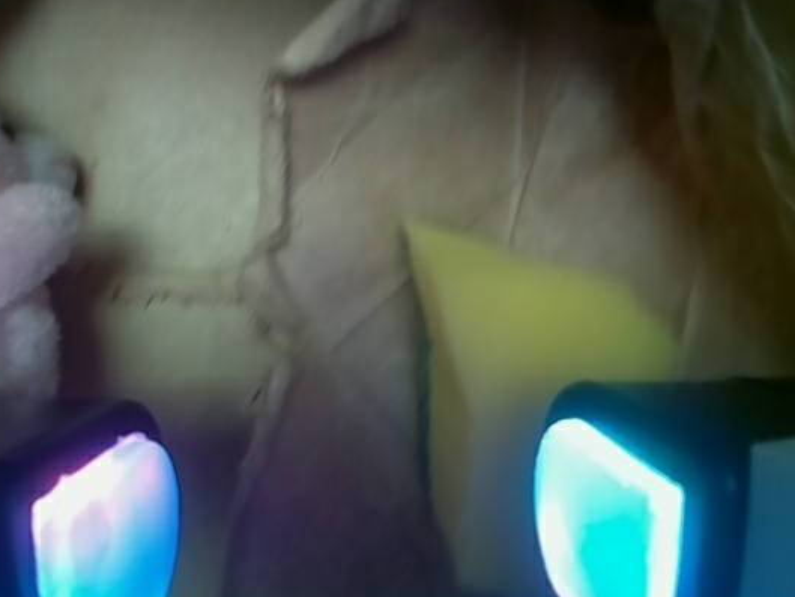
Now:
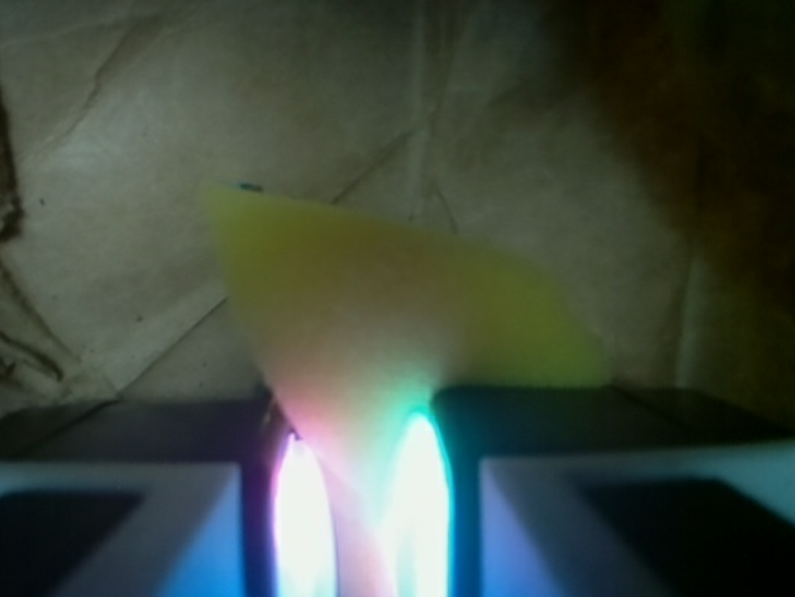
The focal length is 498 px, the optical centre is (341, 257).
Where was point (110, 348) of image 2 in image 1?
[328, 319]
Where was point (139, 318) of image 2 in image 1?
[347, 300]
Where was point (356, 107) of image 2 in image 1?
[485, 169]
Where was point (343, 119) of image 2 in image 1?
[476, 177]
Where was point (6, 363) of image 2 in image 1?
[264, 326]
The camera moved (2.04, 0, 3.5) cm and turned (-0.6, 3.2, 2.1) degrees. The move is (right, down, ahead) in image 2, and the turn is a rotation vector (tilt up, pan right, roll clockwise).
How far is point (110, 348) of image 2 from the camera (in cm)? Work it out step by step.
Same point in image 1: (328, 319)
Lens distortion: small
With the camera's turn undone = (328, 319) rotated by (0.6, -3.2, -2.1) degrees = (302, 315)
Parallax in x = 302 - 110 = 192 px
Pixels from centre = 302 - 341 = -39 px
Depth = (focal length * move right - pixels from centre * move ahead) / parallax = (498 * 2.04 - (-39) * 3.5) / 192 = (1015.92 - (-136.5)) / 192 = 1152.42 / 192 = 6.0 cm
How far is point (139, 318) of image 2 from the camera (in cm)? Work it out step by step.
Same point in image 1: (347, 300)
Lens distortion: small
With the camera's turn undone = (347, 300) rotated by (0.6, -3.2, -2.1) degrees = (321, 295)
Parallax in x = 321 - 139 = 182 px
Pixels from centre = 321 - 341 = -20 px
Depth = (focal length * move right - pixels from centre * move ahead) / parallax = (498 * 2.04 - (-20) * 3.5) / 182 = (1015.92 - (-70)) / 182 = 1085.92 / 182 = 6.0 cm
